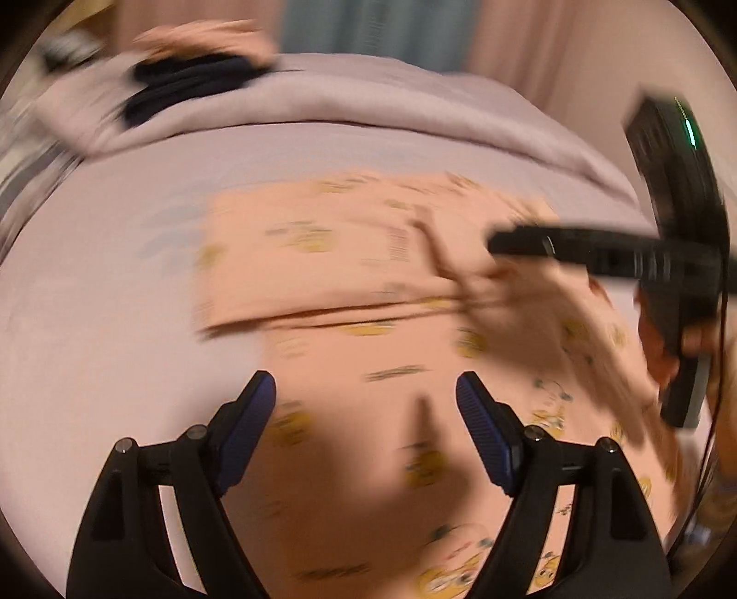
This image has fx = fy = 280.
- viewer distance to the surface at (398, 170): 14.8 inches
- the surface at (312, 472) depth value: 5.4 inches
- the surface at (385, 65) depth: 28.5 inches
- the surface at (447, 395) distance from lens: 6.8 inches
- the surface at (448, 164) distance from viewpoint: 16.2 inches
